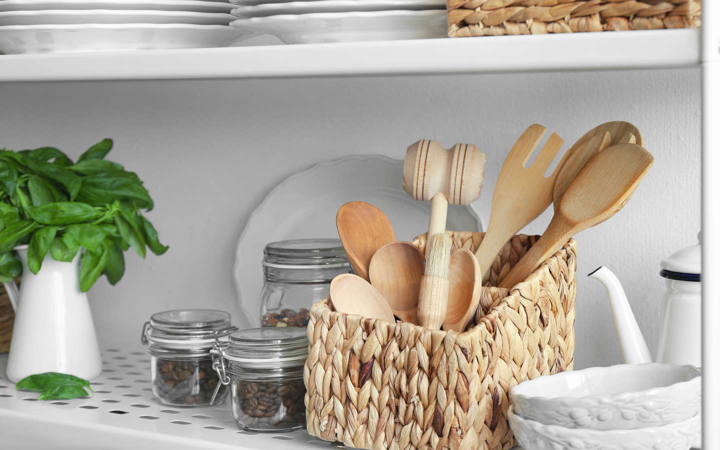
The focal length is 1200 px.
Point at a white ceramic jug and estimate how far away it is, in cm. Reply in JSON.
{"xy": [52, 322], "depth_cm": 133.9}
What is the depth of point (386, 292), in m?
1.167
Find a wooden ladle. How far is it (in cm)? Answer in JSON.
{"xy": [587, 203], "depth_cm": 110.2}
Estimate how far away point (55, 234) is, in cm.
130.9
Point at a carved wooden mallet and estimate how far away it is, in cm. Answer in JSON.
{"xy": [440, 191], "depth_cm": 120.5}
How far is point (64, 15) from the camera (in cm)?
117.4
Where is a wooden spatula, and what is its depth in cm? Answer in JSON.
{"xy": [518, 192], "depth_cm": 118.3}
